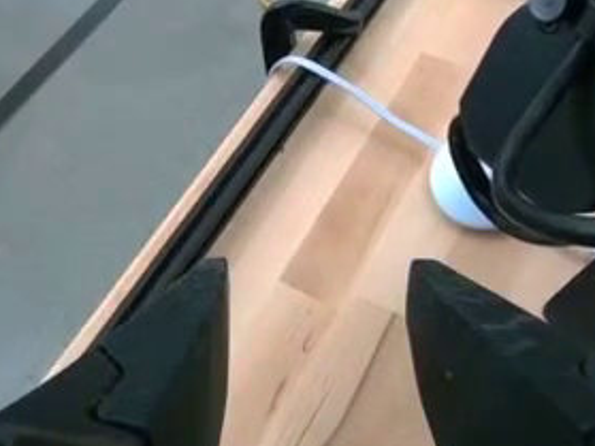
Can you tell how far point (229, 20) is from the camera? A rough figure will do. Approximately 6ft.
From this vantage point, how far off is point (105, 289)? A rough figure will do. Approximately 5ft.
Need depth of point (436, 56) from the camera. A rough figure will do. Approximately 2ft.
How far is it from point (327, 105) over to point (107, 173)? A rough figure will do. Approximately 4ft.
